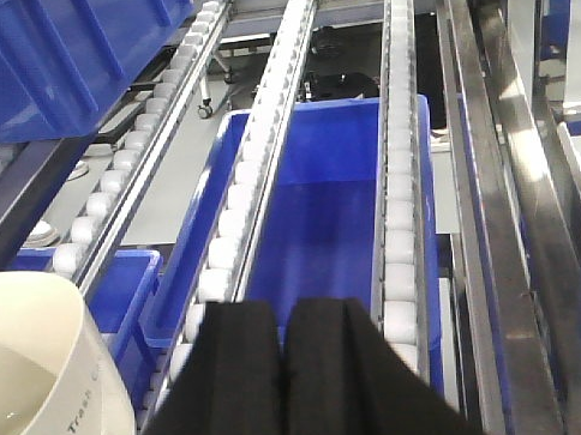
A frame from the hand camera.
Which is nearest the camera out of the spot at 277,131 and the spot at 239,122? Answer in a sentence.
That would be the spot at 277,131.
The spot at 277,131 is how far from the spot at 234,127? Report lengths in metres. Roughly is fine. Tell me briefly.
Around 0.39 m, point to point.
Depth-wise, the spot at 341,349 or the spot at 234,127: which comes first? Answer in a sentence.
It's the spot at 341,349.
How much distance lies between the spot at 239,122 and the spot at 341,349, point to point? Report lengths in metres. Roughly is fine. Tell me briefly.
Close to 0.95 m.
